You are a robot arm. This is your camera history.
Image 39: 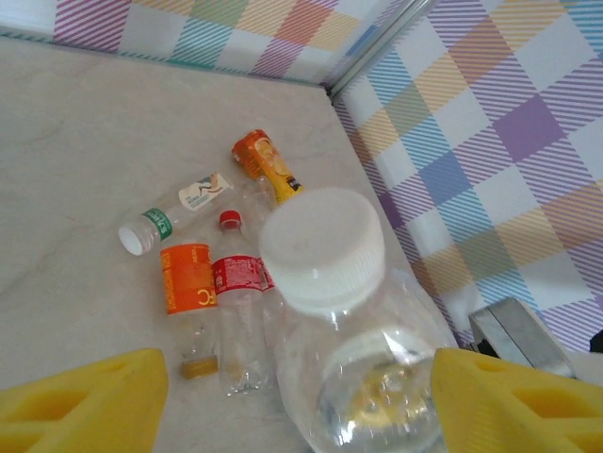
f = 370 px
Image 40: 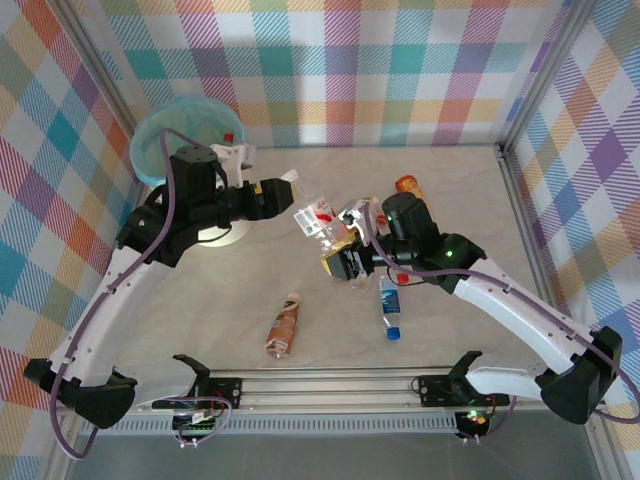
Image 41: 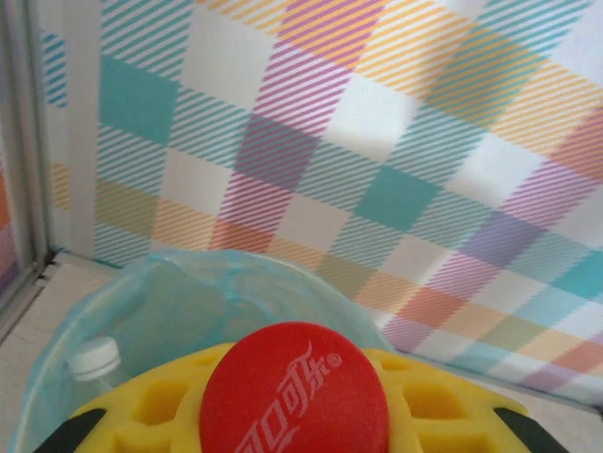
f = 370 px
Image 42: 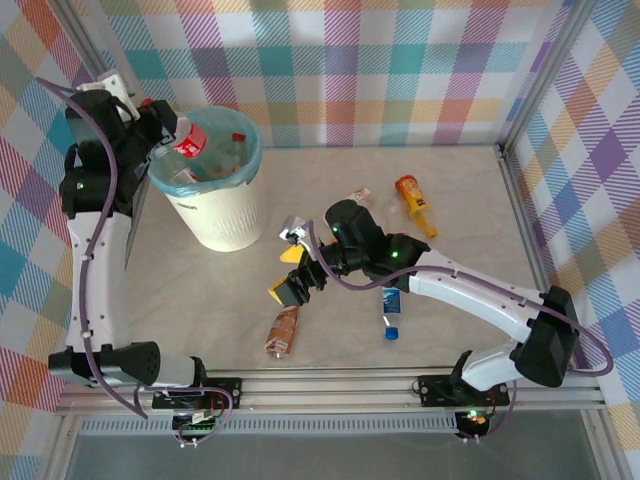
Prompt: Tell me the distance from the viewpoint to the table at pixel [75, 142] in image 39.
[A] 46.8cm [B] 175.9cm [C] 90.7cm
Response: [A] 46.8cm

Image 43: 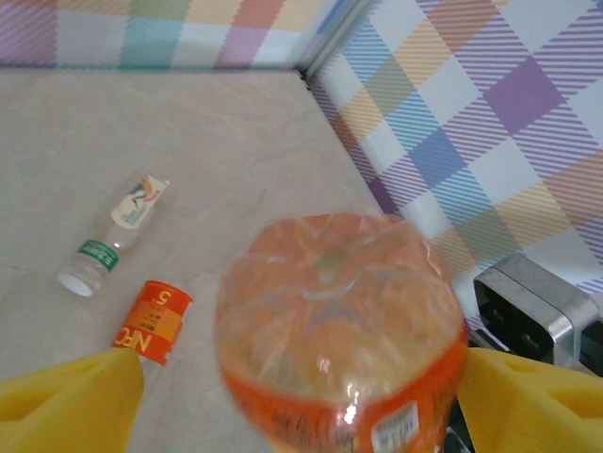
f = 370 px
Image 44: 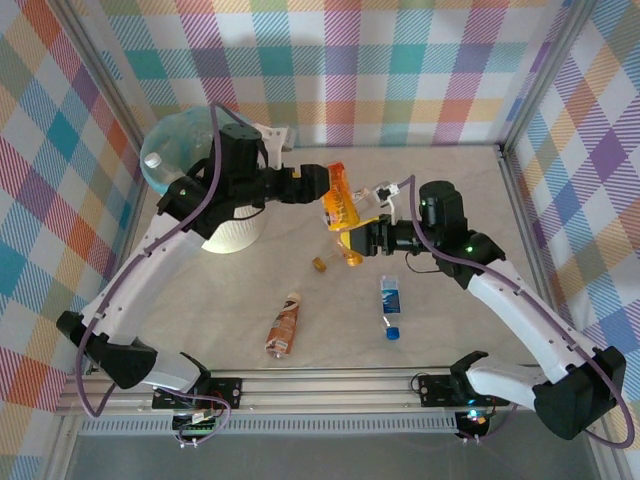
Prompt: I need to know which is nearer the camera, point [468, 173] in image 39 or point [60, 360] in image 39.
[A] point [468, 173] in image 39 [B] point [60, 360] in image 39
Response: [B] point [60, 360] in image 39

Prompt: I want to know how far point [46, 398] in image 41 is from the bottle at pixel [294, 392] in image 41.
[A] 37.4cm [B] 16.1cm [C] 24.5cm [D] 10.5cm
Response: [C] 24.5cm

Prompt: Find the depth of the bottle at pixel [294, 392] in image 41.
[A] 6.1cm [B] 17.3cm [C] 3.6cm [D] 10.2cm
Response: [A] 6.1cm

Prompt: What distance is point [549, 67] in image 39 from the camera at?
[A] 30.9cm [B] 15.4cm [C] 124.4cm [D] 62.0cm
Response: [D] 62.0cm

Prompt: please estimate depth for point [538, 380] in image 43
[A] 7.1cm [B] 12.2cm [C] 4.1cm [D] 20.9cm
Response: [A] 7.1cm

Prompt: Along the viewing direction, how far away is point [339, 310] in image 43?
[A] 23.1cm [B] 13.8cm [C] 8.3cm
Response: [C] 8.3cm

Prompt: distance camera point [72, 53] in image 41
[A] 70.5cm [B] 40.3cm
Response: [B] 40.3cm

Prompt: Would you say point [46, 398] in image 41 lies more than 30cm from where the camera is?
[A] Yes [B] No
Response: [B] No

